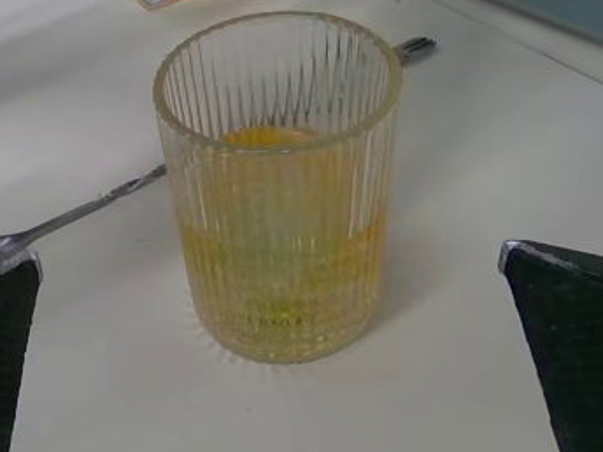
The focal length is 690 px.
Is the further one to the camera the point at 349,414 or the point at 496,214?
the point at 496,214

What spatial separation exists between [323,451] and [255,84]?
0.12m

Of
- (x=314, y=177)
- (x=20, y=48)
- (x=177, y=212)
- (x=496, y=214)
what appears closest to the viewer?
(x=314, y=177)

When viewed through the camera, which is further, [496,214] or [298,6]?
[298,6]

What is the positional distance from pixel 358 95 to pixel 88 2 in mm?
260

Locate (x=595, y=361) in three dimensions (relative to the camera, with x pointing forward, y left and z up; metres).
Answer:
(0.087, -0.035, -0.016)

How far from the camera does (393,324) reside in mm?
244

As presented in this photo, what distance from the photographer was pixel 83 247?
26.5 centimetres

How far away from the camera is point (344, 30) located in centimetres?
20.8

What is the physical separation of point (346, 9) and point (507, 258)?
307 mm

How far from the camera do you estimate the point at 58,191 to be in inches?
11.28

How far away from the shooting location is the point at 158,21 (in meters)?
0.38

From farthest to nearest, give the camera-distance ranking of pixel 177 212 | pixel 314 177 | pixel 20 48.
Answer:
pixel 20 48
pixel 177 212
pixel 314 177

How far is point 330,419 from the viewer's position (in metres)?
0.22

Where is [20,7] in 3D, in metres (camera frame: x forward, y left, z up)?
(0.398, 0.171, 0.134)

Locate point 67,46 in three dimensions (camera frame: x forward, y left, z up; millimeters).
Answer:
(367, 130, 100)

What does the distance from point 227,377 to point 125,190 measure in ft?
0.33

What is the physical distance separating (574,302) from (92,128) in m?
0.27

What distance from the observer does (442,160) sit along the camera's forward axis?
30.2 cm

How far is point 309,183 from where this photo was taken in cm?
17.7

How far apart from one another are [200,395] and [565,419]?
0.15 metres

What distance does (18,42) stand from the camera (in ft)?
1.22

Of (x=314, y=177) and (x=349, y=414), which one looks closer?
(x=314, y=177)
